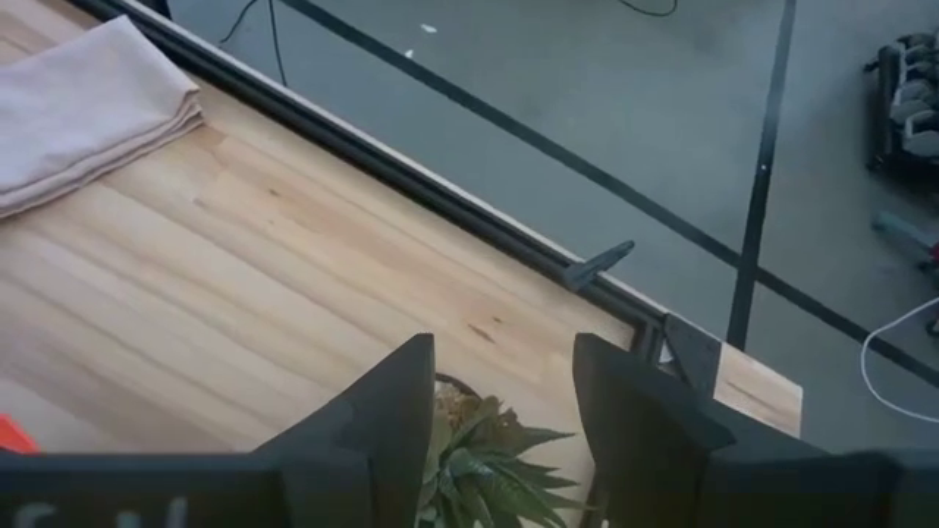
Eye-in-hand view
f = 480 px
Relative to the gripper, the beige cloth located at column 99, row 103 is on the left.
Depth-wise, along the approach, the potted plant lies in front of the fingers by ten centimetres.
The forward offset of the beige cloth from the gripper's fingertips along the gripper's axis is thirty-one centimetres.
